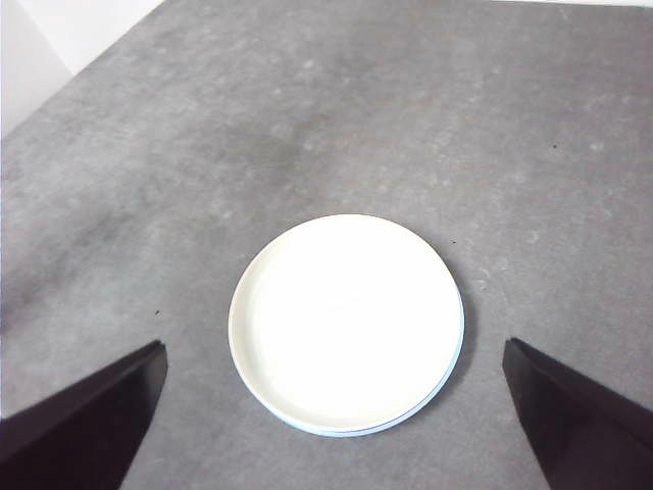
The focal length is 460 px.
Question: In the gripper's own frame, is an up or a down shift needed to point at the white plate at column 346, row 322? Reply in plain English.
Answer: It's down.

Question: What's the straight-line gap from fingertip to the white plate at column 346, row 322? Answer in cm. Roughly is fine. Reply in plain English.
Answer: Around 30 centimeters, I'd say.

